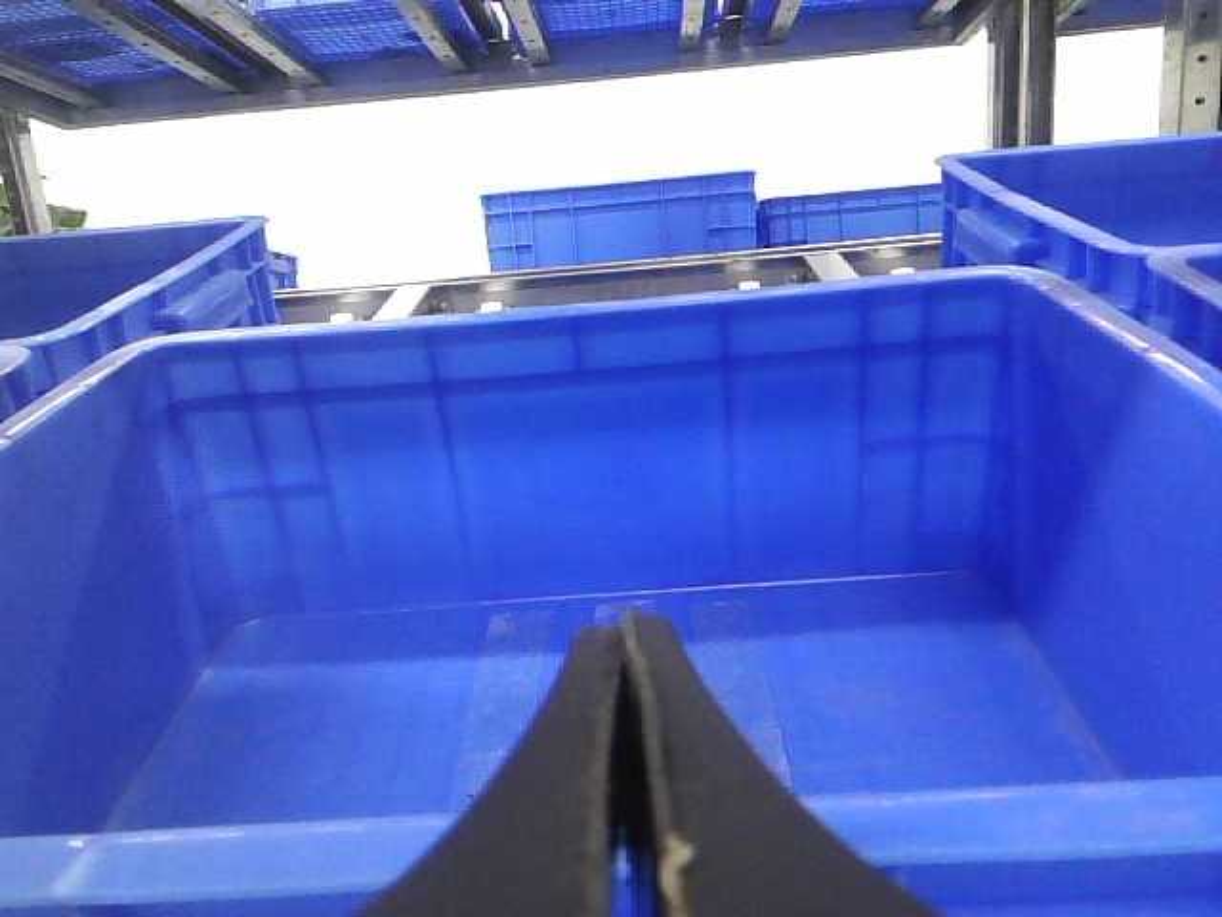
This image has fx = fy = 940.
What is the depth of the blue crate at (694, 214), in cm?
147.1
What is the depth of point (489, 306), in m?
1.12
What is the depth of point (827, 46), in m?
1.94
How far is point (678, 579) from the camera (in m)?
0.49
